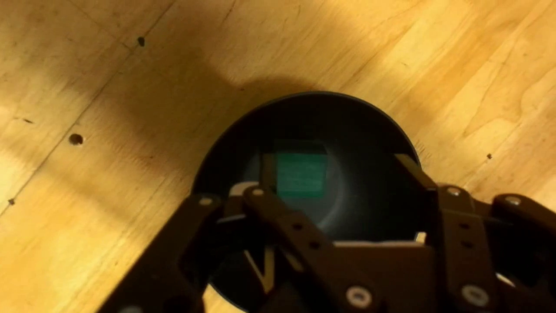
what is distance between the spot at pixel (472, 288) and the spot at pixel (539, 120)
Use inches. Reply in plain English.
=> roughly 13.2 in
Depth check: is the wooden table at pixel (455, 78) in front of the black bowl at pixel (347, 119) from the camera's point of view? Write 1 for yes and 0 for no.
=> 0
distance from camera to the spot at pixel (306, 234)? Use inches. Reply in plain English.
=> Somewhere near 3.6 in.
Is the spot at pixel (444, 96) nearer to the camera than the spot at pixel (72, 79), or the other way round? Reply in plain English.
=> the spot at pixel (72, 79)
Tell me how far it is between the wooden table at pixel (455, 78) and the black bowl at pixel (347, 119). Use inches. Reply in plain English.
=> I get 5.0 in.
